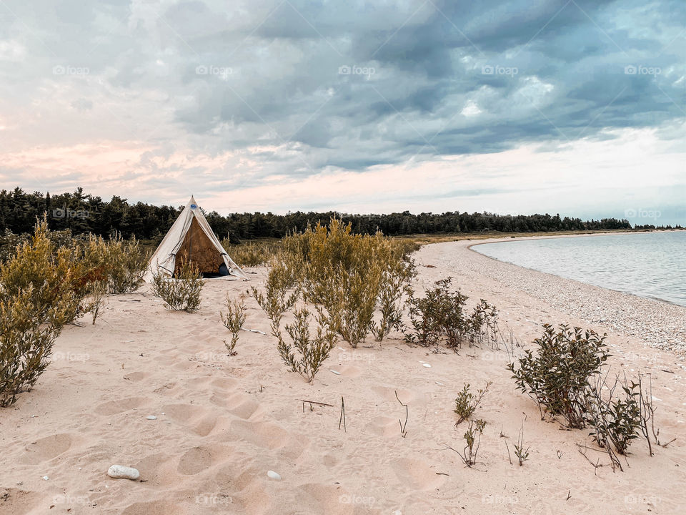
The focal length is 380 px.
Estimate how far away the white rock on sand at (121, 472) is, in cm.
259.8
